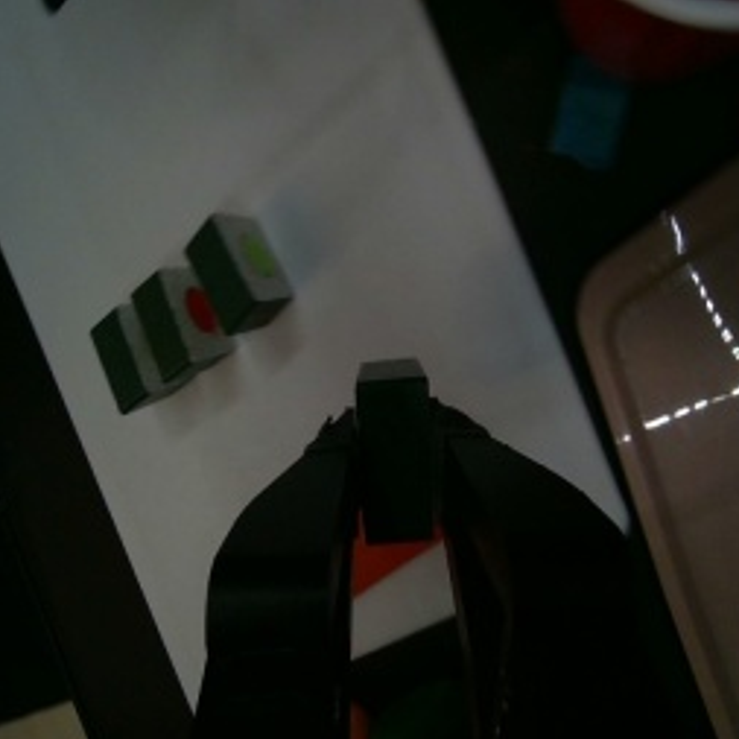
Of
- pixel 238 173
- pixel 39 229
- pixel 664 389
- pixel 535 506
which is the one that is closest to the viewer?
pixel 535 506

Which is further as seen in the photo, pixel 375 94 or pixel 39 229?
pixel 39 229

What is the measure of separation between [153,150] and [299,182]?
9.2 centimetres

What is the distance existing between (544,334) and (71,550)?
1.121 ft

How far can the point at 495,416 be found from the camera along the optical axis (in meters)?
0.202

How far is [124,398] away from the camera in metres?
0.240

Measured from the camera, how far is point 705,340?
0.564 feet

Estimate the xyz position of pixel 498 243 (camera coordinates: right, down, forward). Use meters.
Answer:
(0.054, -0.040, 0.192)

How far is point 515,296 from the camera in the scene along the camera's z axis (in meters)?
0.192

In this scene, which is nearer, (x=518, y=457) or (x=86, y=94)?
(x=518, y=457)

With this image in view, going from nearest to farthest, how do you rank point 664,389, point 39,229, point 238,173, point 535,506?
point 535,506 → point 664,389 → point 238,173 → point 39,229

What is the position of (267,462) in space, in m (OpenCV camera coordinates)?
(-0.056, 0.039, 0.252)

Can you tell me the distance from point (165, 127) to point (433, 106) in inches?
5.77

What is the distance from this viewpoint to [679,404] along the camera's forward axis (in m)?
0.178

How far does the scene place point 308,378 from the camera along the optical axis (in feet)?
0.768

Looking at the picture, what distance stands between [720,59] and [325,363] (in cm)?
17.9

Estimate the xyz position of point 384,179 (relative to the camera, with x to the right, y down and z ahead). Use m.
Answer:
(0.007, -0.064, 0.206)

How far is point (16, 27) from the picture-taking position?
277mm

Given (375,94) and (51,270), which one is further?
(51,270)

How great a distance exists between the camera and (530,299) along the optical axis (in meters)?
0.190

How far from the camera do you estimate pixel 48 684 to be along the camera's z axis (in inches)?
14.54

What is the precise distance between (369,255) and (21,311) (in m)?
0.261

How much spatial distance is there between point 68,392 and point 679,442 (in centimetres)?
34.7
